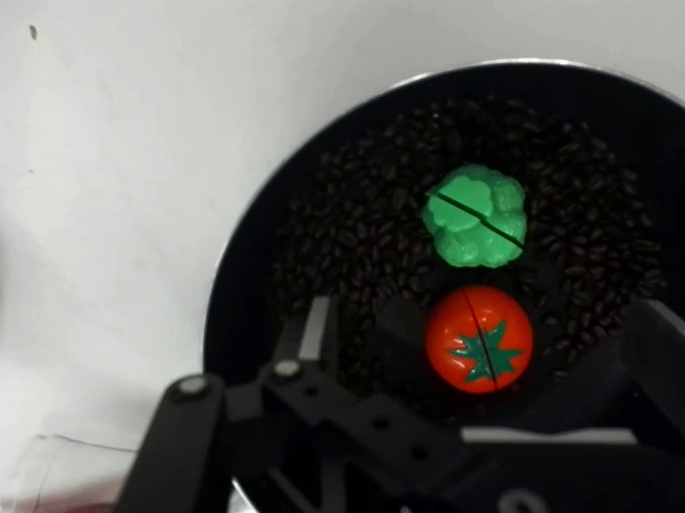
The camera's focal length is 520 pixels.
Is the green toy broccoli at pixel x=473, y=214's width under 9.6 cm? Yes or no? yes
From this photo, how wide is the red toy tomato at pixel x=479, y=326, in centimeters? around 6 cm
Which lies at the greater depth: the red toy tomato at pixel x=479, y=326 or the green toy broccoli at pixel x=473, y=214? the red toy tomato
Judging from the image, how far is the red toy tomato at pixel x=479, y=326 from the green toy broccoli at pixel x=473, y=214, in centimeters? around 7 cm
